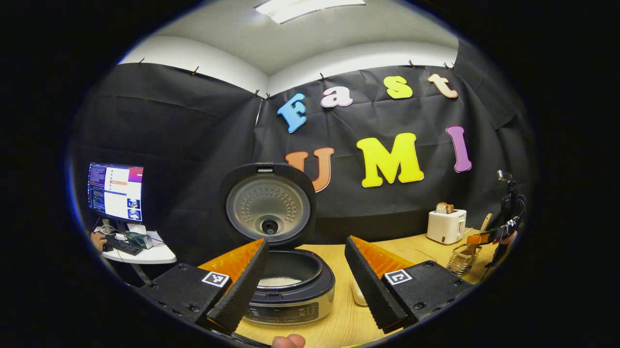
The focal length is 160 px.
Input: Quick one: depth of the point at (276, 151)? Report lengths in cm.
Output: 101.3 centimetres from the camera.
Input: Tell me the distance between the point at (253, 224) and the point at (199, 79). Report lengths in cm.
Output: About 113.9 centimetres, straight-line.
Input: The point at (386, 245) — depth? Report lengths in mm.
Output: About 577 millimetres.
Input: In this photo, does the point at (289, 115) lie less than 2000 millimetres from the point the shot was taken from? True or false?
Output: True
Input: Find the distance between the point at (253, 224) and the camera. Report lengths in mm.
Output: 329 millimetres, roughly.
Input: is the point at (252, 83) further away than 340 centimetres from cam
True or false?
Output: False
